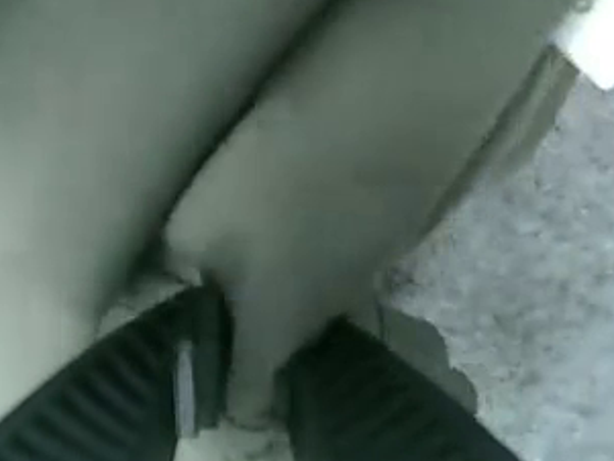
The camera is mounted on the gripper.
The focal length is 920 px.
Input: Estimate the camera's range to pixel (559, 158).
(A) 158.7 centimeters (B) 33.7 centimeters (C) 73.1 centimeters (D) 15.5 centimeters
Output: D
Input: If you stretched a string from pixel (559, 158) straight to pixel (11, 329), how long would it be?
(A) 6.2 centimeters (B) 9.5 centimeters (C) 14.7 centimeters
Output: B
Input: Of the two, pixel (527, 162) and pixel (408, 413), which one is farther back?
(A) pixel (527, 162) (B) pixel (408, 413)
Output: A
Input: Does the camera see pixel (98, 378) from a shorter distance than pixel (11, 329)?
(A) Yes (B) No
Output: A
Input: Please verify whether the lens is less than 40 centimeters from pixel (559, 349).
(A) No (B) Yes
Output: B
